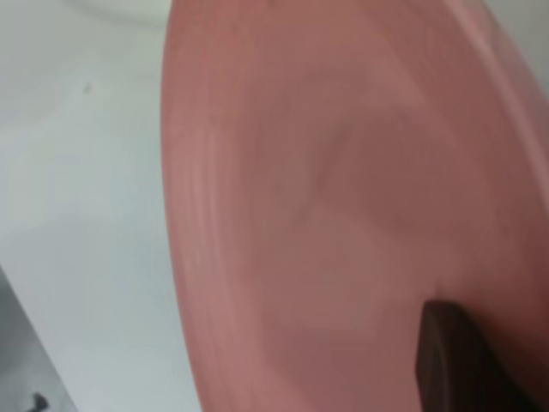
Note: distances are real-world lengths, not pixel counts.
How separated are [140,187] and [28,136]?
0.078 m

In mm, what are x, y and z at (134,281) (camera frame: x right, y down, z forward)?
(-84, 45, 325)

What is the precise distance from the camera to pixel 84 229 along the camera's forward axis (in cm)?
32.7

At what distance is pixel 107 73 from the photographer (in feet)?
1.053

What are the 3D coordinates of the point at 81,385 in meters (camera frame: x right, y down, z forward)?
(-0.119, 0.110, 0.331)

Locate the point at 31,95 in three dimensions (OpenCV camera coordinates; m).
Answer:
(-0.148, -0.071, 0.327)

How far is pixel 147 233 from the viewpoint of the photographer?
12.69 inches

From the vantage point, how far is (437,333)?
0.363 feet

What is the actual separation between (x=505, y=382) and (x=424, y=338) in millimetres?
33

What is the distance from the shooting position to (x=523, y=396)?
0.088 m

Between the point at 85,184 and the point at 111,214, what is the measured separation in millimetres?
25

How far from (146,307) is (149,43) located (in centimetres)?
16.2

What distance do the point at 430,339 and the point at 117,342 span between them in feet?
0.830

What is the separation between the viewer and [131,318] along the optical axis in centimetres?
32.6

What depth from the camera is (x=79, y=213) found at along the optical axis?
32.6 centimetres

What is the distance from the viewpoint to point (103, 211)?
0.325 m

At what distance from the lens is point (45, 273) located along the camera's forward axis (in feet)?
1.084

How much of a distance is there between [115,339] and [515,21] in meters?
0.300
